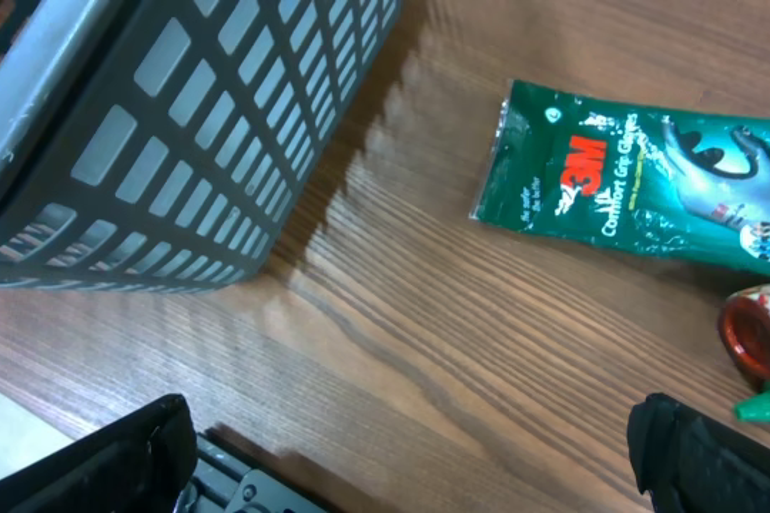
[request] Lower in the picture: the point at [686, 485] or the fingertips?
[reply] the point at [686, 485]
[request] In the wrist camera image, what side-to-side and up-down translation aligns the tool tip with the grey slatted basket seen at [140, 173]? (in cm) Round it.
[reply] left by 11 centimeters and up by 2 centimeters
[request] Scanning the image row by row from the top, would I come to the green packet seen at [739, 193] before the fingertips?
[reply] yes
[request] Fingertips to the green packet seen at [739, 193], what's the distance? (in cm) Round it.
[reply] 35 centimeters
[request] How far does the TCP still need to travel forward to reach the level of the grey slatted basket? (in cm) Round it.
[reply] 10 centimeters
